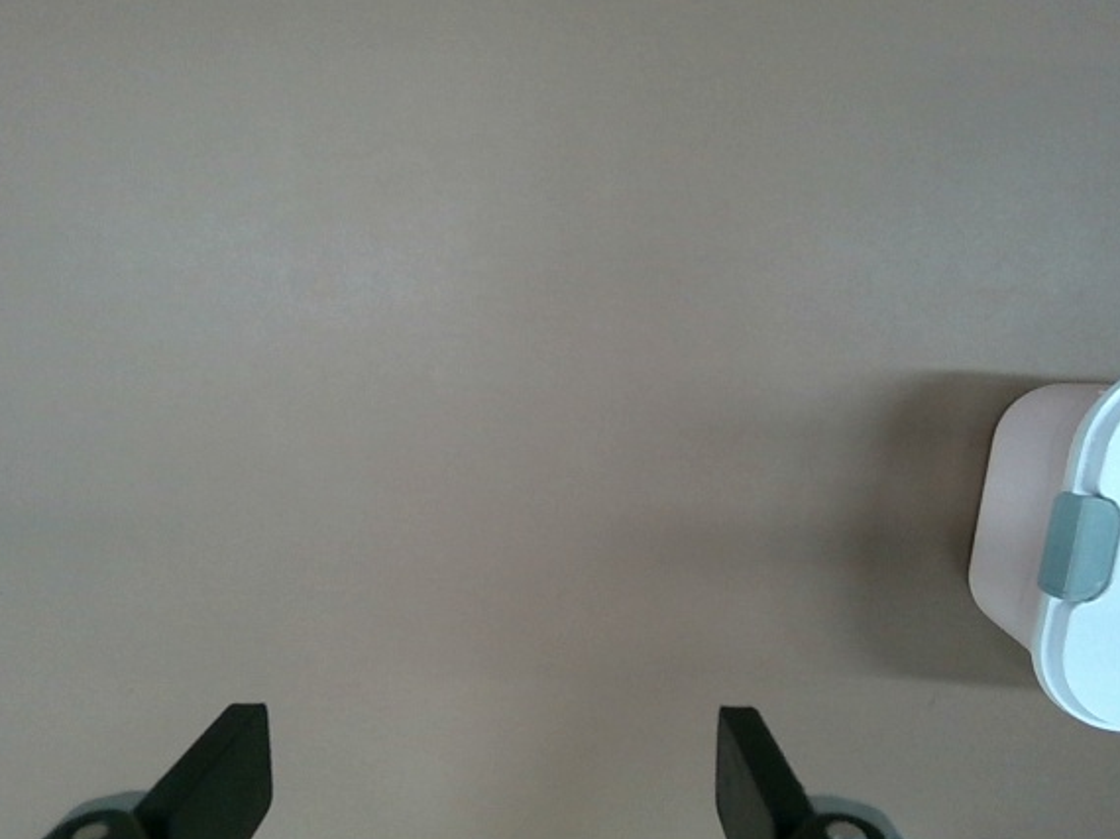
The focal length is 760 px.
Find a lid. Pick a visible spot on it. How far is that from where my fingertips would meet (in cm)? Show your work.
Where the fingertips would meet: pixel (492, 748), depth: about 16.4 cm
Lid: pixel (1099, 629), depth: about 47.0 cm
Ahead = object depth - fingertip depth = 47.0 - 16.4 = 30.6 cm
Right of the fingertips: about 35.8 cm
Down from the fingertips: about 4.3 cm
Distance = sqrt(ahead^2 + right^2 + down^2) = sqrt(30.6^2 + 35.8^2 + 4.3^2) = 47.3 cm
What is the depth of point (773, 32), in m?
0.552
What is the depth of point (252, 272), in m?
0.586
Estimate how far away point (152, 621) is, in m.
0.635
